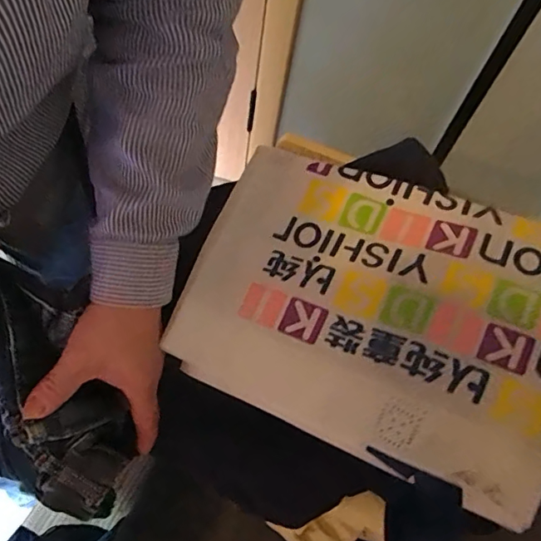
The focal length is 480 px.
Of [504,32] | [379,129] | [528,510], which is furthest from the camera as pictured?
[379,129]

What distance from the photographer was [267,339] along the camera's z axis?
13.02 inches

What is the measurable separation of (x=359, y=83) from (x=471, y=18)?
24.3 centimetres

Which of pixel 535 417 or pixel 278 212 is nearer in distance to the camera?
pixel 535 417

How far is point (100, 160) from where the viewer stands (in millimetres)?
302

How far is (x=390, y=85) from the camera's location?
3.052 ft

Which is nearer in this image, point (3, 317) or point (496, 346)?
point (3, 317)

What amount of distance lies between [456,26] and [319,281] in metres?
0.59

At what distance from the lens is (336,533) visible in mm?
376

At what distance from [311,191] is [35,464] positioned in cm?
27.6

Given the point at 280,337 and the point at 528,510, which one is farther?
the point at 280,337

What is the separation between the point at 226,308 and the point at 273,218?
8.0 cm

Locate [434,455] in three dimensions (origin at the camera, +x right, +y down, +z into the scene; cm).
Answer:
(9.0, 10.7, 28.5)

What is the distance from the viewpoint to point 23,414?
27.5cm

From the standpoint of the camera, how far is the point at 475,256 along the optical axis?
1.142 ft

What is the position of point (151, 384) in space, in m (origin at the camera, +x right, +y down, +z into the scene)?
(-0.084, 0.080, 0.320)

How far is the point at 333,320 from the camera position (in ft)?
1.10

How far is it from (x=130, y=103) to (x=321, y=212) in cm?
15.7

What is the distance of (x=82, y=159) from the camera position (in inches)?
17.14

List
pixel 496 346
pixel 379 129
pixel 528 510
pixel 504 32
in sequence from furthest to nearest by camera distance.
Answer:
pixel 379 129 → pixel 504 32 → pixel 496 346 → pixel 528 510

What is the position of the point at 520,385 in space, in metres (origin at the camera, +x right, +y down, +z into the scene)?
(0.142, 0.070, 0.308)

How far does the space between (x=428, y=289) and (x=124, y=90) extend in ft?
0.74

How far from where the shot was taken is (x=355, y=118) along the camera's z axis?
3.304 ft
